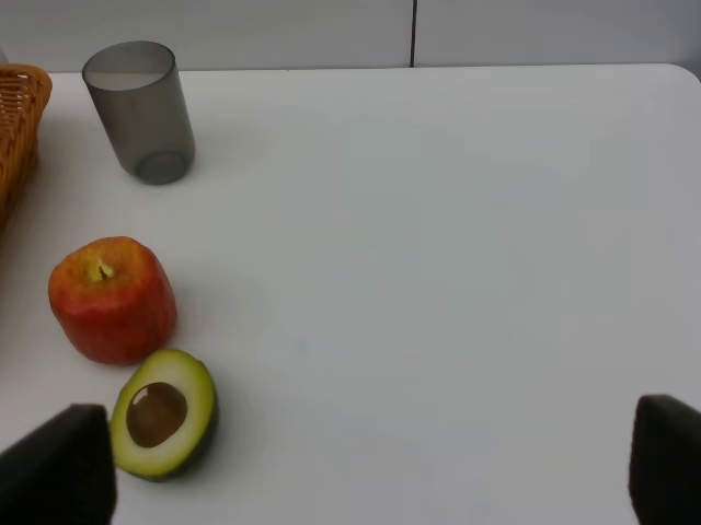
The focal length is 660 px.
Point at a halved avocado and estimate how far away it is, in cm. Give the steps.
Pixel: (163, 411)
Edges: (140, 476), (190, 357)
Size in pixels = √((190 - 140)² + (476 - 357)²) = 129 px
Actual size ≈ 7.5 cm
Distance from the camera = focal length · actual size / size in pixels = 660 · 7.5 / 129 = 38.4 cm
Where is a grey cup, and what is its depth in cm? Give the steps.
Pixel: (138, 109)
Edges: (118, 44), (176, 179)
Size in pixels = √((176 - 118)² + (179 - 44)²) = 147 px
Actual size ≈ 11.7 cm
Distance from the camera = focal length · actual size / size in pixels = 660 · 11.7 / 147 = 52.5 cm
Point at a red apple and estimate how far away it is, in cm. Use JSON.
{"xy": [113, 298], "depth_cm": 40.1}
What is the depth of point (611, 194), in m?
0.558
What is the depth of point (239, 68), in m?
0.703
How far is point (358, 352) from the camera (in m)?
0.451
